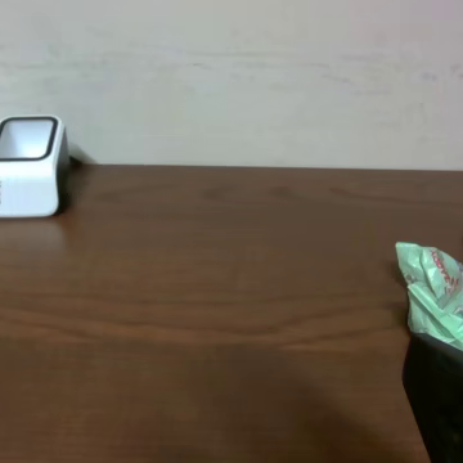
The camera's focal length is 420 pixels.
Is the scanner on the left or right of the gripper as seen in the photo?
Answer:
left
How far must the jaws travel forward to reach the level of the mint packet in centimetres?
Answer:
approximately 17.1 cm
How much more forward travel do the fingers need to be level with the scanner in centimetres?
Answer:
approximately 36.9 cm
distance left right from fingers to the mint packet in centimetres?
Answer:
right: 18.7 cm
